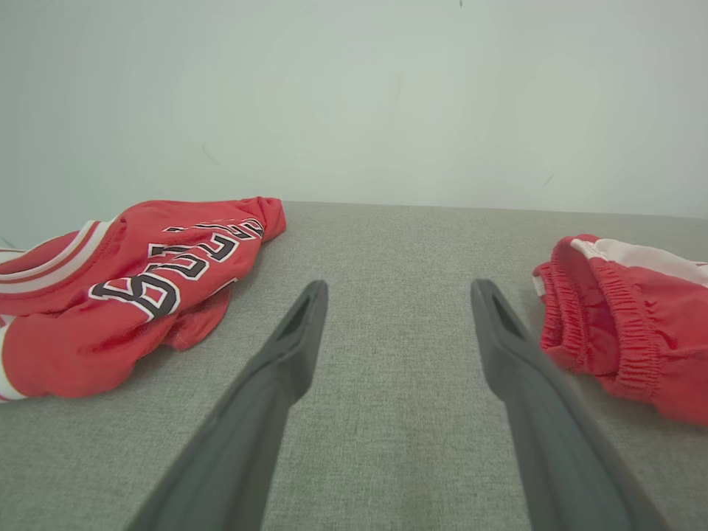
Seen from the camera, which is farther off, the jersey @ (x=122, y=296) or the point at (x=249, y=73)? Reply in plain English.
When the jersey @ (x=122, y=296) and the point at (x=249, y=73) are compared by camera distance, the farther is the point at (x=249, y=73).
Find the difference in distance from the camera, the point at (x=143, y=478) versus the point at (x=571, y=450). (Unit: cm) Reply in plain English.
Subtracting the depth of the point at (x=571, y=450) from that of the point at (x=143, y=478) gives 13.0 centimeters.
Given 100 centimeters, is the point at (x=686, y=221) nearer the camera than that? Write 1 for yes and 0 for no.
1
